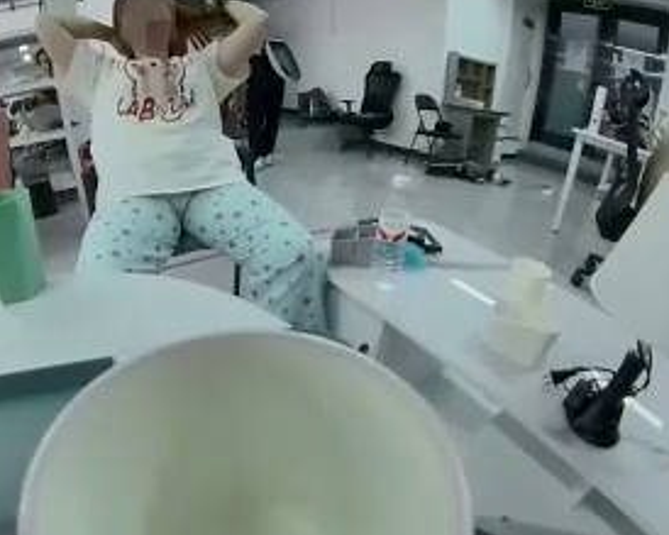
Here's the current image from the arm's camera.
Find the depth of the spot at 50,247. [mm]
1962 mm
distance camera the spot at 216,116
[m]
1.013 m
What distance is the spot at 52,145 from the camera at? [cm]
277.8 cm
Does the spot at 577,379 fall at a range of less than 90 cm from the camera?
yep
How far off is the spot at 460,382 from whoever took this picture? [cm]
62.3 cm
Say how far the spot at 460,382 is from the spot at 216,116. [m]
0.922 m
